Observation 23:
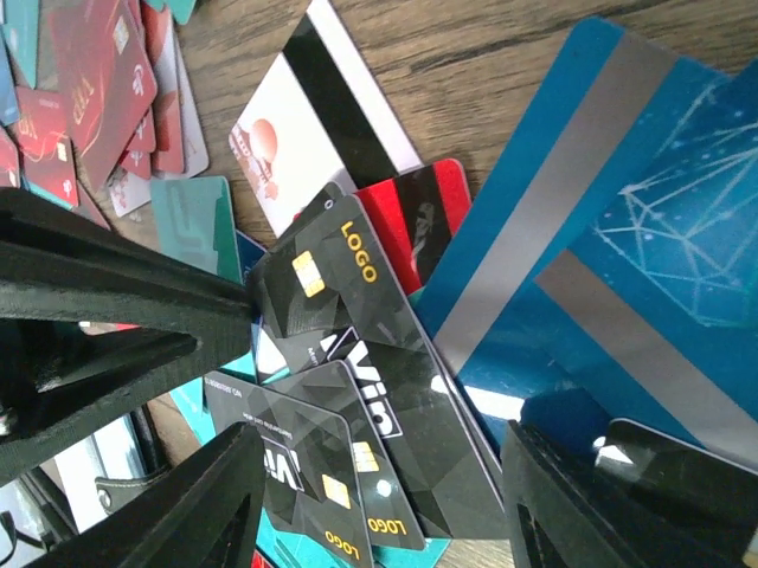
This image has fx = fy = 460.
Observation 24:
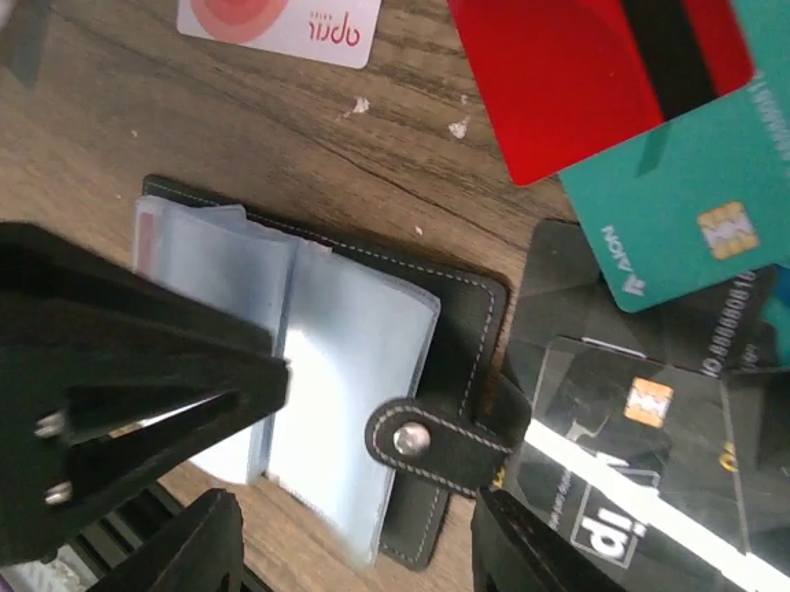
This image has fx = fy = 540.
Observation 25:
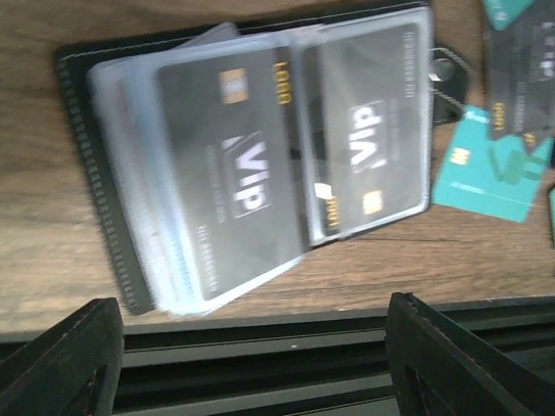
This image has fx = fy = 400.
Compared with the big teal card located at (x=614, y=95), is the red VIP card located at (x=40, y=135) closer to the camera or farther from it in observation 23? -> Farther.
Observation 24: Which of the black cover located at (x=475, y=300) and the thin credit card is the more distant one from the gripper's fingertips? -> The thin credit card.
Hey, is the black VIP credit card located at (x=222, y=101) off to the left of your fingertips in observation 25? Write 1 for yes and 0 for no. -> 1
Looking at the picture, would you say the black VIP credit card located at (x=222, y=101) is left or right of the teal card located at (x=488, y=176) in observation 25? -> Left.
